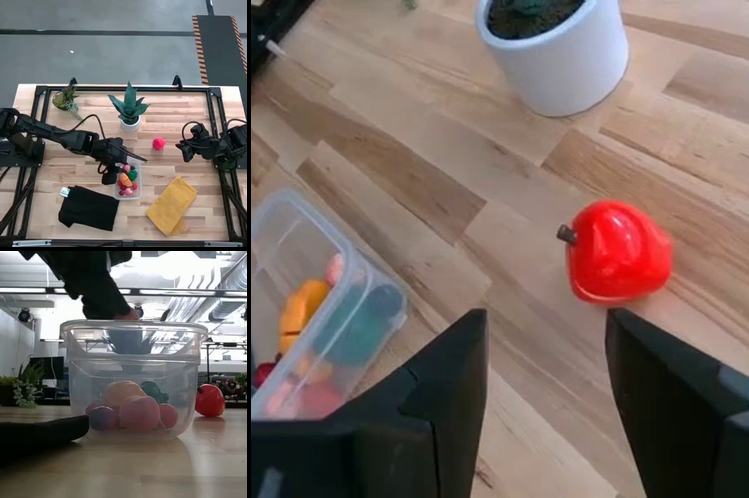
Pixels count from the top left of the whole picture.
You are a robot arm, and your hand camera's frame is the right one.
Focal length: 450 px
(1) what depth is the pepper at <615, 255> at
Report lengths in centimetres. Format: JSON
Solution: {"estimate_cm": 23.5}
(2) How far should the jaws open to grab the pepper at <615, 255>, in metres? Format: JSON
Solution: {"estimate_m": 0.060}
